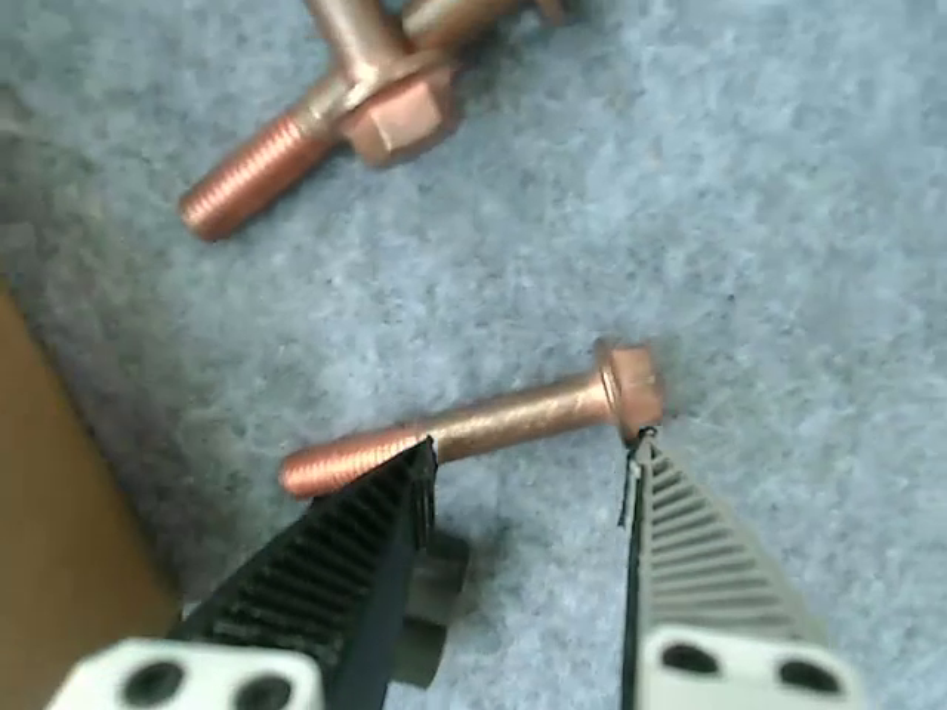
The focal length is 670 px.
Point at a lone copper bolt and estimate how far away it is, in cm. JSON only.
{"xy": [474, 422], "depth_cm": 12.7}
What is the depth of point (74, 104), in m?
0.110
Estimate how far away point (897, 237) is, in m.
0.122
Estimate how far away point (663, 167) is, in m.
0.116
